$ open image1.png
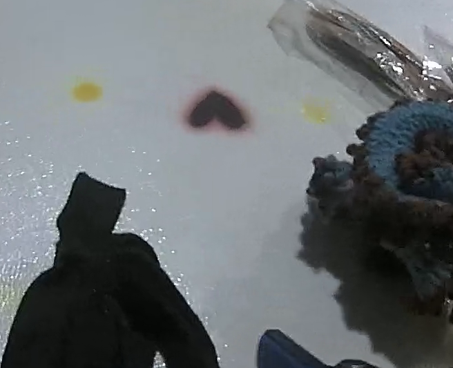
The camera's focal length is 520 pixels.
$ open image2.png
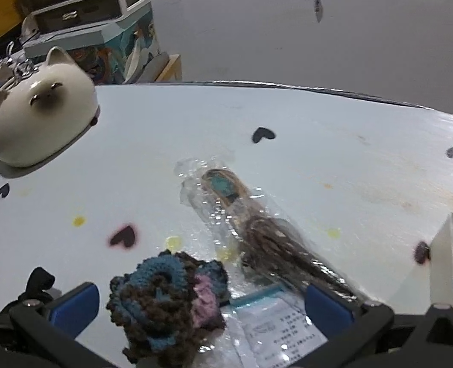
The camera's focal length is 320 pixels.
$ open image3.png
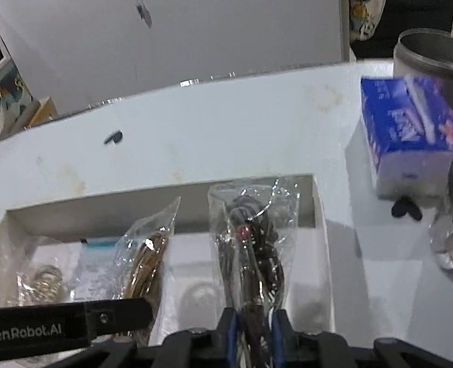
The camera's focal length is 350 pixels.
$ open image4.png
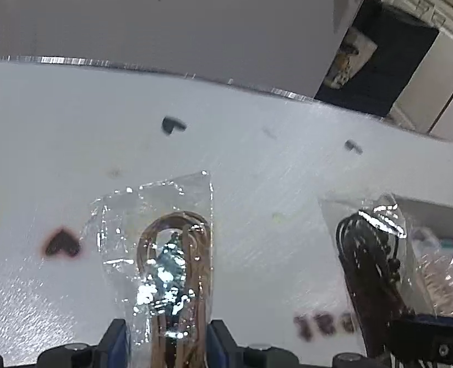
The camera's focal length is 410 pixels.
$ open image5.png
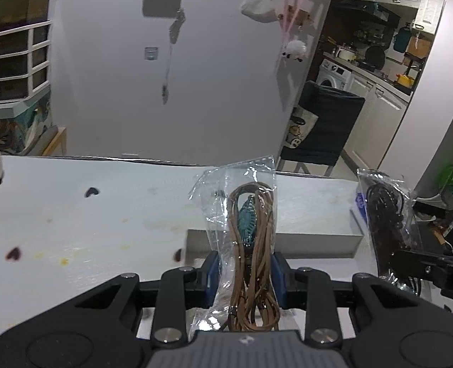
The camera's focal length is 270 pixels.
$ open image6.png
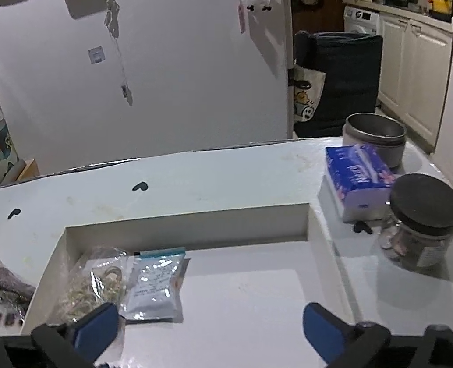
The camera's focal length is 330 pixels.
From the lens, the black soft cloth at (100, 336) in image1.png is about 13.2 centimetres away.
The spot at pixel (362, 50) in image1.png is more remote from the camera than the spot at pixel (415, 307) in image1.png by 9.7 centimetres.
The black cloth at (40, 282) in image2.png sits 22.2 centimetres from the camera.
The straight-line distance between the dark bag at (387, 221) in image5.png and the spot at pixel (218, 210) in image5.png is 13.6 centimetres.
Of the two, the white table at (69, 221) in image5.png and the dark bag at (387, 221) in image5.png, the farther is the white table.
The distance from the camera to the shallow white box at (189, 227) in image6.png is 39.8 centimetres.
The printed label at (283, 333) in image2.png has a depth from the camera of 21.7 centimetres.
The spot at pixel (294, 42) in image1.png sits 29.0 centimetres from the camera.
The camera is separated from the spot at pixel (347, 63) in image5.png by 236.3 centimetres.
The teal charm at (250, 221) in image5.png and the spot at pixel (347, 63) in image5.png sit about 283.6 centimetres from each other.
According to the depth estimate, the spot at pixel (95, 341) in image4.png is 24.3 centimetres from the camera.
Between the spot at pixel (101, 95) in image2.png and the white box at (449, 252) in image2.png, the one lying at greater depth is the spot at pixel (101, 95) in image2.png.
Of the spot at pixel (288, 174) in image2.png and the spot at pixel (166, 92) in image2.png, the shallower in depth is the spot at pixel (288, 174) in image2.png.
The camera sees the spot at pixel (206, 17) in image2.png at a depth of 97.2 centimetres.
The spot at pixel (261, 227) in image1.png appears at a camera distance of 20.7 centimetres.
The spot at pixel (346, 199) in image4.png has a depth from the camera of 45.9 centimetres.
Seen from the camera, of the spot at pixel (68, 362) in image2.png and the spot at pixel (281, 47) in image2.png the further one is the spot at pixel (281, 47) in image2.png.
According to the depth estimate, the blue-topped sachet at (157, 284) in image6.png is 35.4 centimetres from the camera.
